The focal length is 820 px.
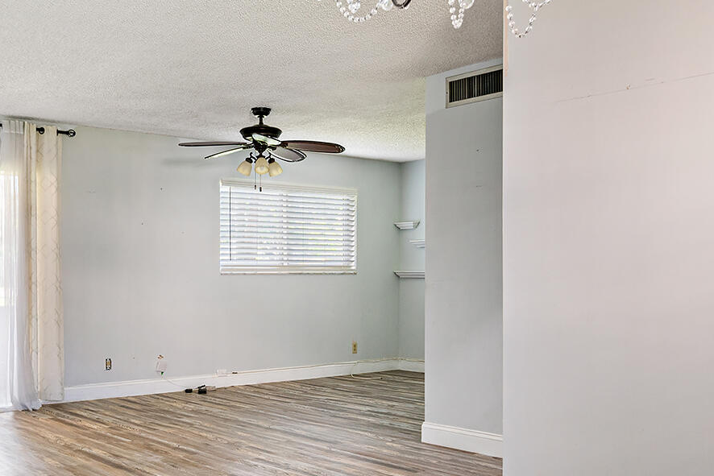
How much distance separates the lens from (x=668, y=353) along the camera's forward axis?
2918 mm

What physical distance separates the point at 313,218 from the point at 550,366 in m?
6.21

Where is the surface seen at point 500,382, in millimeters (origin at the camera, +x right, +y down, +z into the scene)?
(908, 930, 5315)

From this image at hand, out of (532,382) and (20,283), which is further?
(20,283)

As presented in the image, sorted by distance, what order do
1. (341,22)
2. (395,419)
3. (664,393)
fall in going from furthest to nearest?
(395,419)
(341,22)
(664,393)

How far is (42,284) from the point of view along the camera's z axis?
6.81 metres

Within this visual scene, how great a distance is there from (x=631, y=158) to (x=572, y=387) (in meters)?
0.88

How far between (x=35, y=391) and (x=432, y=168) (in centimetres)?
387

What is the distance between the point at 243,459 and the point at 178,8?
2719 millimetres

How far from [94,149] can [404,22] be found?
4010 millimetres

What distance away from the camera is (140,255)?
7.76m

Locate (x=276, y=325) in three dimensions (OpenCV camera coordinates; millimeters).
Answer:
(-898, 959, 8820)

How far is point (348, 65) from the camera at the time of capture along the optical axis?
5408 millimetres

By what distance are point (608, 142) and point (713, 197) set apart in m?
0.44

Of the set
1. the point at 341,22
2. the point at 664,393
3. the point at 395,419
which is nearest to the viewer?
the point at 664,393

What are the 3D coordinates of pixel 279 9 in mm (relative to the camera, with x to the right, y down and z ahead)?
(-410, -1173, 4219)

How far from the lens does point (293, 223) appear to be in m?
9.10

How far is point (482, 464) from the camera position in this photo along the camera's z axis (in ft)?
16.6

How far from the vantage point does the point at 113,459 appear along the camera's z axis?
16.3 feet

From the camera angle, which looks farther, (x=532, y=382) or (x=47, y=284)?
(x=47, y=284)

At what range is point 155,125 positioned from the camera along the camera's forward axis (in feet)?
24.2

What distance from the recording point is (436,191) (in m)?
5.74

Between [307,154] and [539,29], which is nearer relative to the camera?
[539,29]
